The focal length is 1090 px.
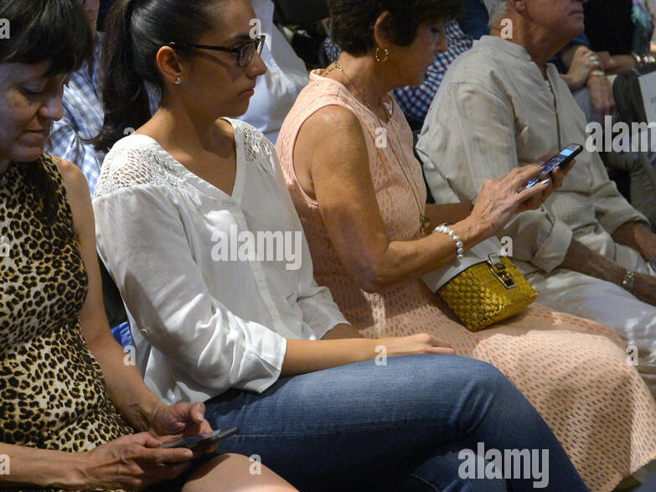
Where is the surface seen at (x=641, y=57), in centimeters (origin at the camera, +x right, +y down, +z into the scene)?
(121, -73, 435)

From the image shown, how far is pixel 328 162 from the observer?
7.19 feet

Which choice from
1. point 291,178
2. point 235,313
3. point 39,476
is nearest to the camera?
point 39,476

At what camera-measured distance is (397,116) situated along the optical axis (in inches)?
99.2

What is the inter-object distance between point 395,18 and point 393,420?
3.30ft

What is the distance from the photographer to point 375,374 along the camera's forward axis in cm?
180

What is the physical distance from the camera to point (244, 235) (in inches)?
77.1

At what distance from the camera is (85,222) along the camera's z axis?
5.83 ft

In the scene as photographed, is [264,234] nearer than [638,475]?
Yes

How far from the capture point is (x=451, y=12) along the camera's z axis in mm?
2448

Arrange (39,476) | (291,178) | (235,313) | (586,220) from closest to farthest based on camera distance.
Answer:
(39,476) → (235,313) → (291,178) → (586,220)

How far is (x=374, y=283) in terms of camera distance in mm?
2217

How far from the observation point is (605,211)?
9.91 ft

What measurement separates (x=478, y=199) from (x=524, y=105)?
0.53m

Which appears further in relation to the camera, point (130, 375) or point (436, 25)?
point (436, 25)

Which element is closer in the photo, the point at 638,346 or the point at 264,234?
the point at 264,234

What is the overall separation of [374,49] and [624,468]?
102 centimetres

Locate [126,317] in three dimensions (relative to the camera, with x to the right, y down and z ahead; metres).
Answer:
(-0.38, 0.13, 2.02)

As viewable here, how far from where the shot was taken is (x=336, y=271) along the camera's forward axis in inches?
91.0

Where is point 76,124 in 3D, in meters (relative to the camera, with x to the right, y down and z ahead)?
(-0.57, -0.28, 2.47)

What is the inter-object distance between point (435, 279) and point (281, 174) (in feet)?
1.48

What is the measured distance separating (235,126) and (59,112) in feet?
1.72

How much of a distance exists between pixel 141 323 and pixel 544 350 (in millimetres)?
888
